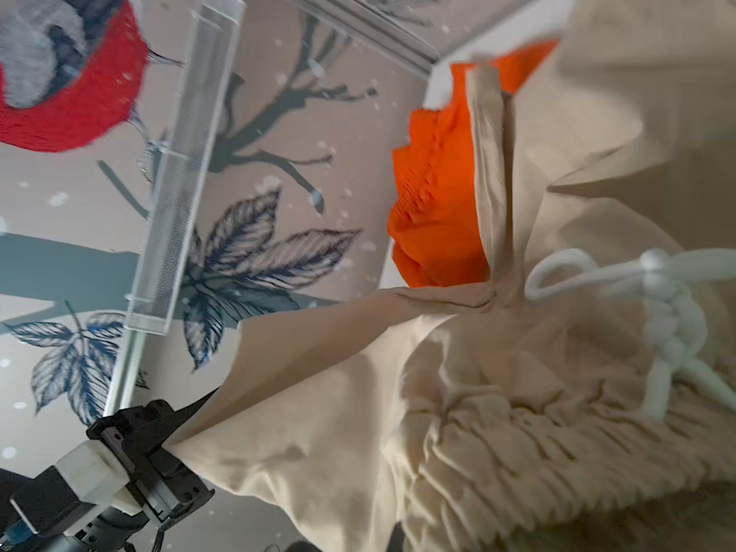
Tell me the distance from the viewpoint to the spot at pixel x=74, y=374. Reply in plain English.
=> Its depth is about 0.697 m.
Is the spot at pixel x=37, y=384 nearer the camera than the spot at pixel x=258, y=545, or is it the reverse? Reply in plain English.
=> The spot at pixel x=37, y=384 is closer to the camera.
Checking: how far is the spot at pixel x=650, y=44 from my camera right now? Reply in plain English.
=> The depth is 0.289 m.
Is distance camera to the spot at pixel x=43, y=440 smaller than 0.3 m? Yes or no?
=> no
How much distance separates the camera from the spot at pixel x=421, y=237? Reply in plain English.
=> Depth: 0.554 m.
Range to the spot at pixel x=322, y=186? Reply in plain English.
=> About 0.788 m from the camera.
